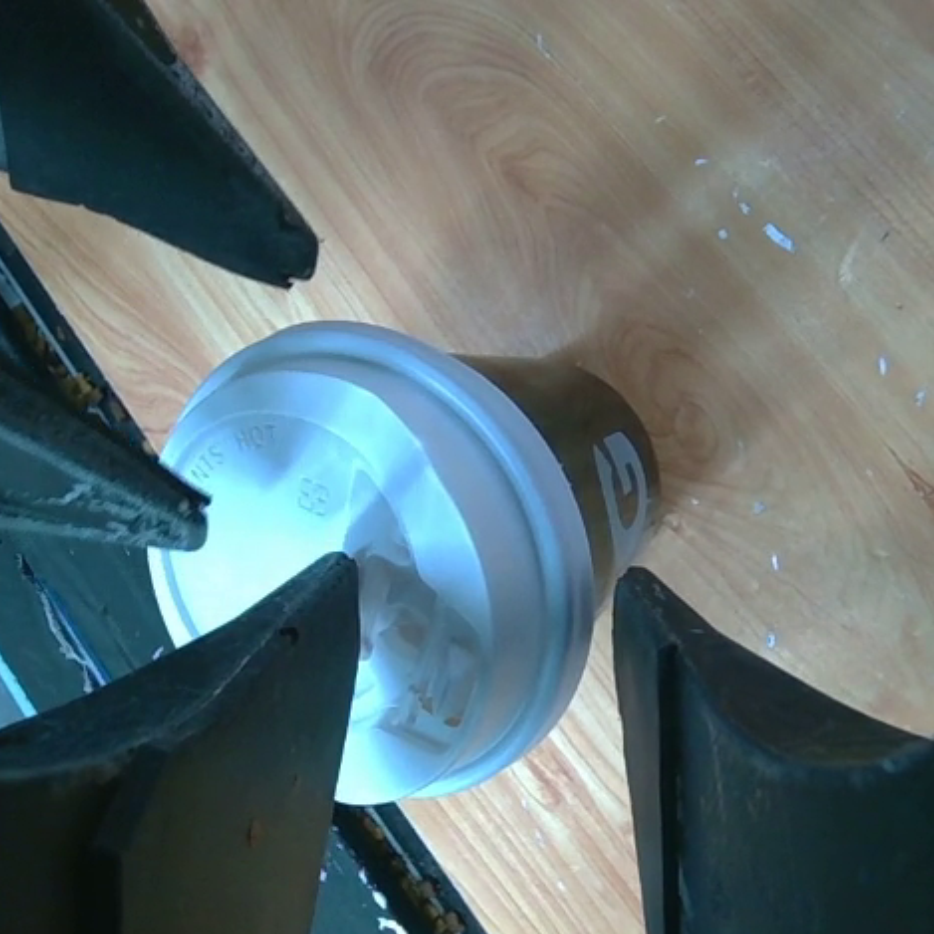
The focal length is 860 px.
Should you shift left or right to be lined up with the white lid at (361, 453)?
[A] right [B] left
[B]

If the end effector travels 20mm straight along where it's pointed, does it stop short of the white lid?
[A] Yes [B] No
[B]

